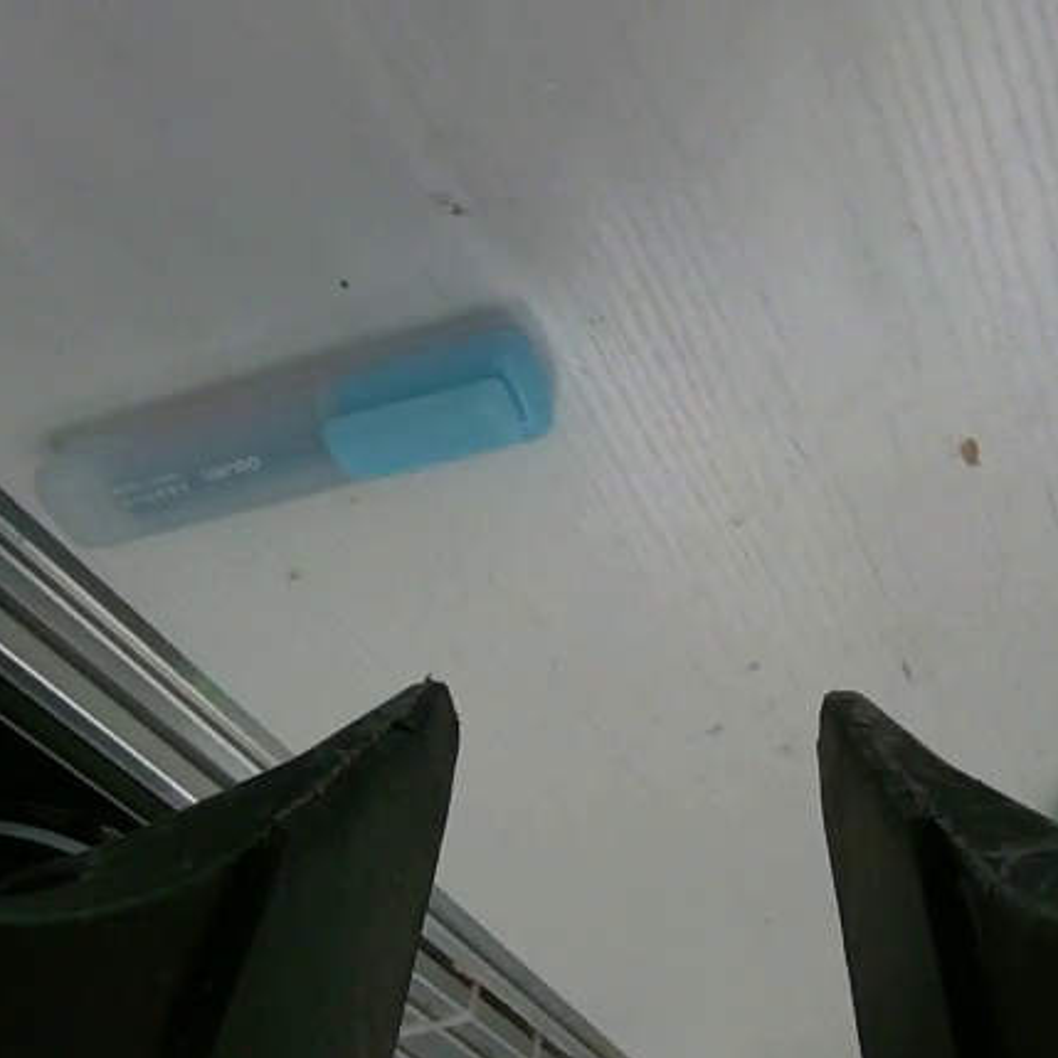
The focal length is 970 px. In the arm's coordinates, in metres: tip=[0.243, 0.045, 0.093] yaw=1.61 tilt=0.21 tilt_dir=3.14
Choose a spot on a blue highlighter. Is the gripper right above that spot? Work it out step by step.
Blue highlighter: pixel (415, 400)
Going straight down, the gripper lands at: (642, 442)
Offset right in the image ≈ -0.044 m
Offset up in the image ≈ 0.018 m
Image right, in the arm's axes = (cos(yaw), sin(yaw)) = (cos(1.61), sin(1.61)) = (-0.039, 0.999)
Image up, in the arm's axes = (-sin(yaw), cos(yaw)) = (-0.999, -0.039)
Move = offset right × image right + offset up × image up = -0.044 × (-0.039, 0.999) + 0.018 × (-0.999, -0.039) = (-0.016, -0.045) m
Goal = tip + move = (0.243, 0.045) + (-0.016, -0.045) = (0.227, 0.000) m
Length of the move = √((-0.016)² + (-0.045)²) = 0.048 m
Lined up (within 0.02 m)? 0.048 ≥ 0.02, so no
